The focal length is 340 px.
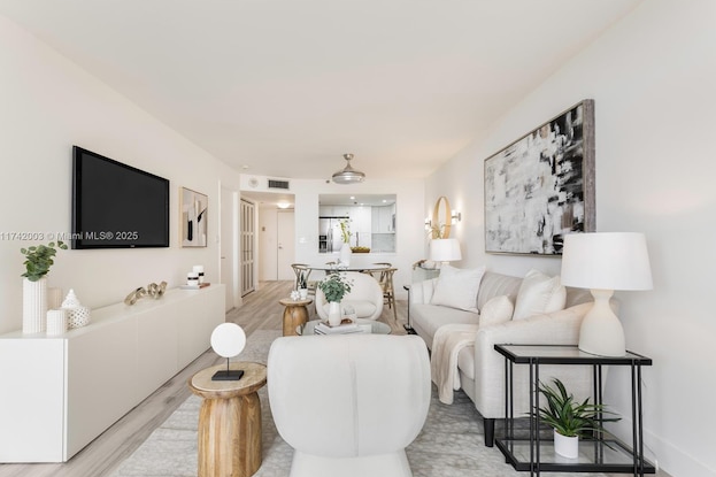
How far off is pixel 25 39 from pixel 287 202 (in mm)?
6381

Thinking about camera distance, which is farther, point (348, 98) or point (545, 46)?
point (348, 98)

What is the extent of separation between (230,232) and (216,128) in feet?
8.91

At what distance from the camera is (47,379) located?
1970mm

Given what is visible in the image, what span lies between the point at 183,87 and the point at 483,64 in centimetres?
252

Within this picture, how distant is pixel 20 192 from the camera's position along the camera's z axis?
2197 millimetres

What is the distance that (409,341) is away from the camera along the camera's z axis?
4.23 feet

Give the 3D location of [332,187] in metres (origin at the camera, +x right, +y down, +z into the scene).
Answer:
(-0.55, -1.10, 7.35)

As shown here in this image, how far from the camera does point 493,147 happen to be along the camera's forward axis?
395 cm

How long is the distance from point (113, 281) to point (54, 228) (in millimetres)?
751

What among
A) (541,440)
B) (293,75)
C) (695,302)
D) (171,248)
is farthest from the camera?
(171,248)

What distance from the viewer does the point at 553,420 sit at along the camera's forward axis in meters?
1.95

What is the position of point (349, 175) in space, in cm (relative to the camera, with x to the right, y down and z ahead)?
(-11, -87, 469)

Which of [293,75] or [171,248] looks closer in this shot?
[293,75]

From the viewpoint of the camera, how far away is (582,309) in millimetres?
2139

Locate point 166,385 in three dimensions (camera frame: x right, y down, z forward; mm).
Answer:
(-1700, 1303, 3015)

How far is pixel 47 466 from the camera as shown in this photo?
194cm

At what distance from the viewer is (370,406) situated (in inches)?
50.0

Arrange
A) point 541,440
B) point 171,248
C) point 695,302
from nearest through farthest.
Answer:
point 695,302 → point 541,440 → point 171,248

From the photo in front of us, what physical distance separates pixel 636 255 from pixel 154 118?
4340 millimetres

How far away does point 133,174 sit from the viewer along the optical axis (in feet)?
10.6

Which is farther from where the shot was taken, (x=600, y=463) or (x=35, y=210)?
(x=35, y=210)

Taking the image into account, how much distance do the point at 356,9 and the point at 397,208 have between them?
551cm
